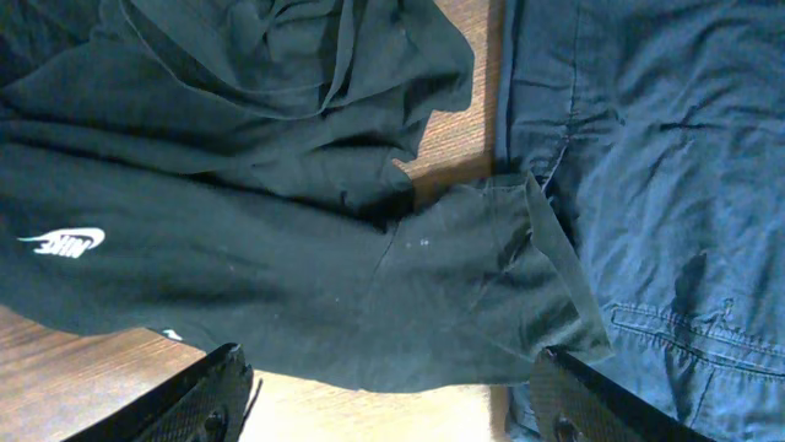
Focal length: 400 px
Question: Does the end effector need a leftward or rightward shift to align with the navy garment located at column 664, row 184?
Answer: right

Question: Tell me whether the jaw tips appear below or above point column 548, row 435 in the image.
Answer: Above.

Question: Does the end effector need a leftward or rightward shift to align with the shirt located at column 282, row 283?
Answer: left

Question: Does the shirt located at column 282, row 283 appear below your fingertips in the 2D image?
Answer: No.

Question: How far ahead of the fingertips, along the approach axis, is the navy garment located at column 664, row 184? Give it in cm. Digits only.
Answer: 17.6

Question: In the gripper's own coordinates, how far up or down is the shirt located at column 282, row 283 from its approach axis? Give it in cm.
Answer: 9.5 down

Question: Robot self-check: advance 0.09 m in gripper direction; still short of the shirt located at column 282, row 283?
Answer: Yes.

